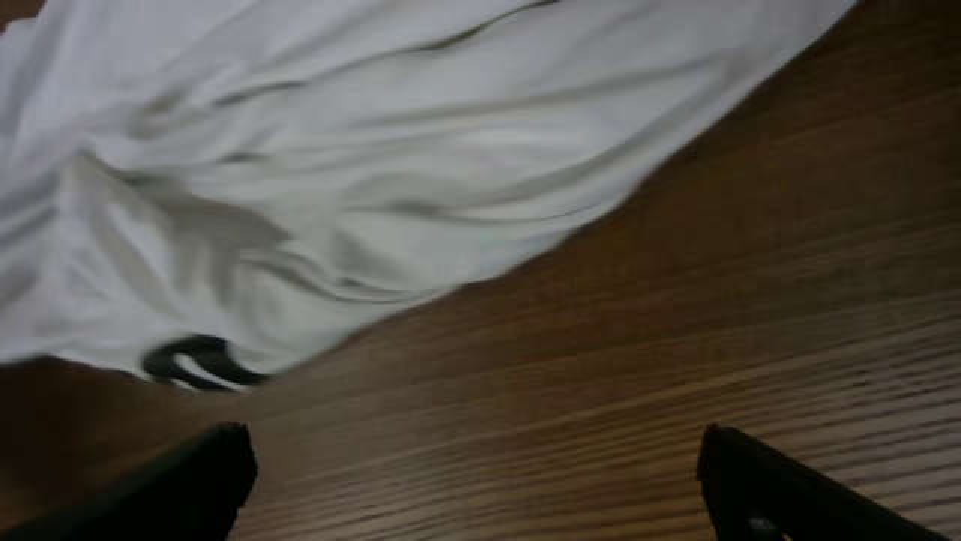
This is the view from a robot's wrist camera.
Prompt: left/right distance from the fingertips to the white cloth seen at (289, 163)
Tell me briefly.
Response: About 3.7 inches to the left, I think.

Prompt: gripper pushed 13 inches where it points... still short of the white cloth? (Y/N)
Response: N

Prompt: Up or down in my own frame, to aim at the white cloth? Answer in a sentence.
Response: The answer is up.

